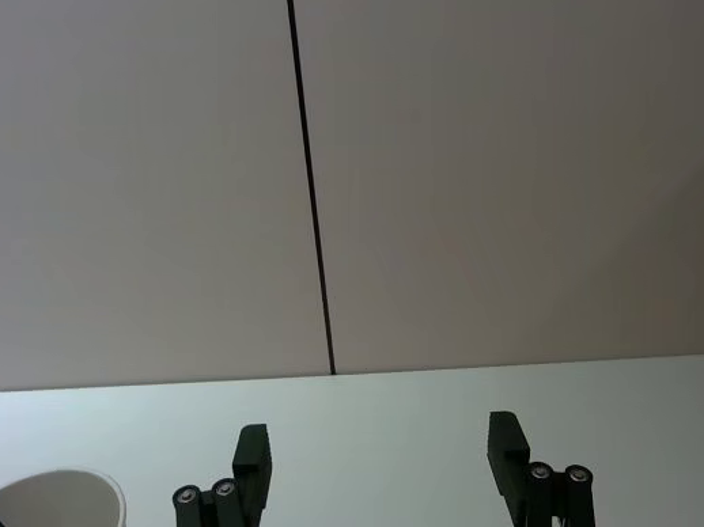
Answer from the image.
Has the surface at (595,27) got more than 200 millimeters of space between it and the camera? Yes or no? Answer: Yes
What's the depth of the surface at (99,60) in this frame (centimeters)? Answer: ~38.8 centimeters
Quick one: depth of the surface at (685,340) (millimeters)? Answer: ~478 millimeters
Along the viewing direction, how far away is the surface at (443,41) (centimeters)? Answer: ~37.2 centimeters
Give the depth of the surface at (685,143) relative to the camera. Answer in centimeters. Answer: ~39.5 centimeters
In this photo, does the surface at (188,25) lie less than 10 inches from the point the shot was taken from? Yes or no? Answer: No
